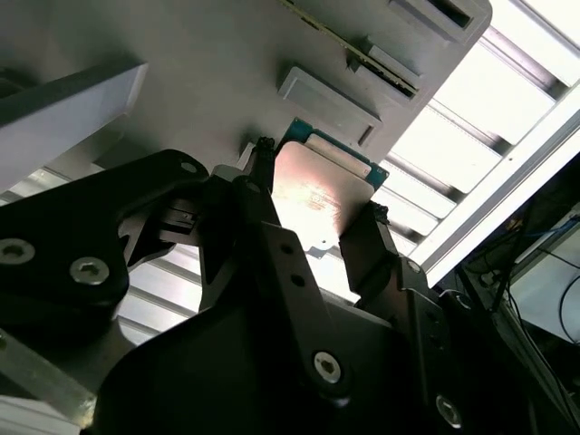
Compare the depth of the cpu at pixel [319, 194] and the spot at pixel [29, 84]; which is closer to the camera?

cpu at pixel [319, 194]

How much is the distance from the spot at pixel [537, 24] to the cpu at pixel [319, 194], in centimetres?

15

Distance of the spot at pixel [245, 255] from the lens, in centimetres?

9

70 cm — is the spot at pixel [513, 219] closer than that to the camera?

no

